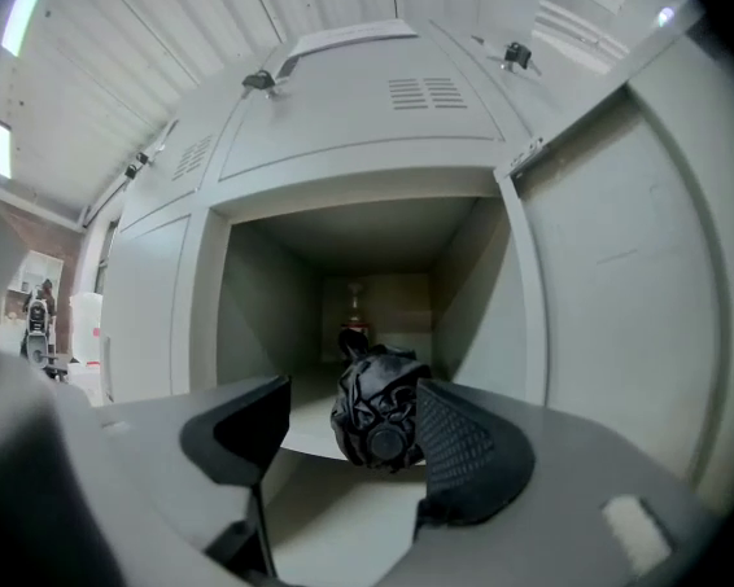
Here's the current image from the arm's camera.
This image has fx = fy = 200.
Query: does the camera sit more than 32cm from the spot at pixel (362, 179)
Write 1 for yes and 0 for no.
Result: 0
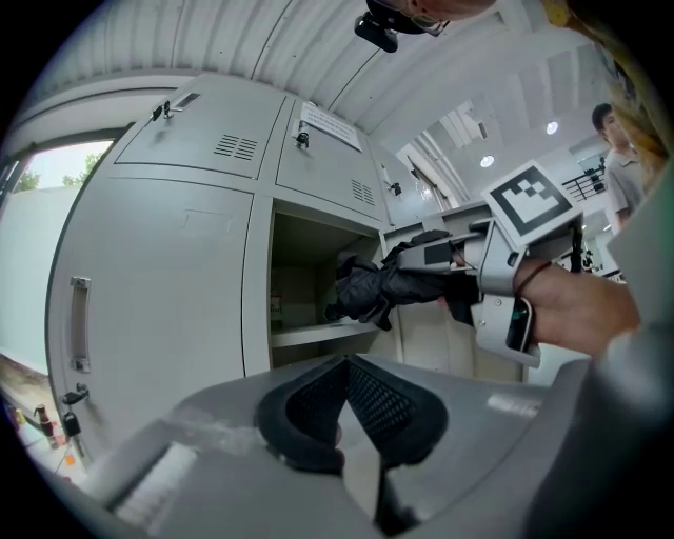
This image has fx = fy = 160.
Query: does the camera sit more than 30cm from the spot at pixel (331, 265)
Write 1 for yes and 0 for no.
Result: 1
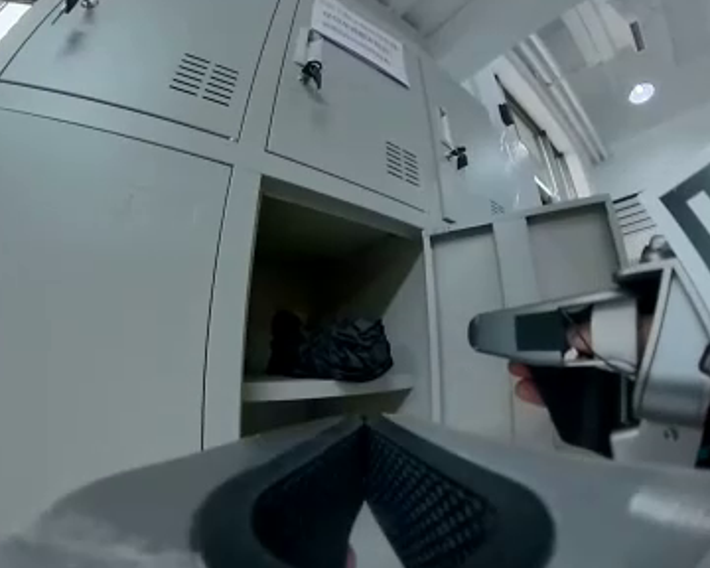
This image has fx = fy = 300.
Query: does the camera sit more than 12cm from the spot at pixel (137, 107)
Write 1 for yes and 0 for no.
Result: 1
